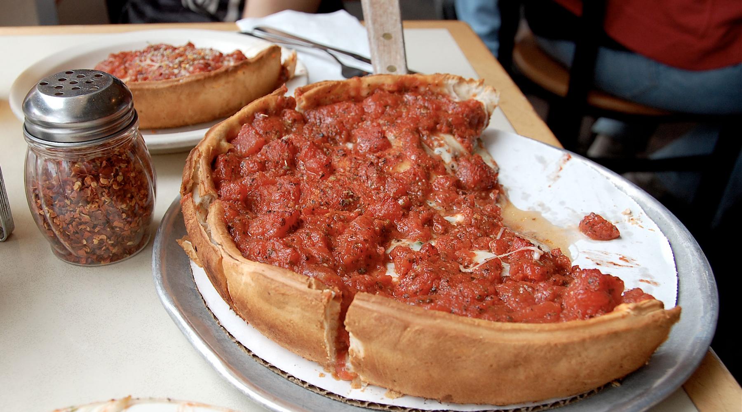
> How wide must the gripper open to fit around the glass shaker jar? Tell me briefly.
Looks like 7.1 cm.
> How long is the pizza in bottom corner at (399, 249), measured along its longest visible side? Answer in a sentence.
That's around 27.2 cm.
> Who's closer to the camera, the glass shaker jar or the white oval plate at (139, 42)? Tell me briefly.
the glass shaker jar
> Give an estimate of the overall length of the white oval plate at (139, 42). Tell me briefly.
Around 23.8 cm long.
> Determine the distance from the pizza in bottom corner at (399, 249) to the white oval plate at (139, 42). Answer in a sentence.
The distance is about 37.9 cm.
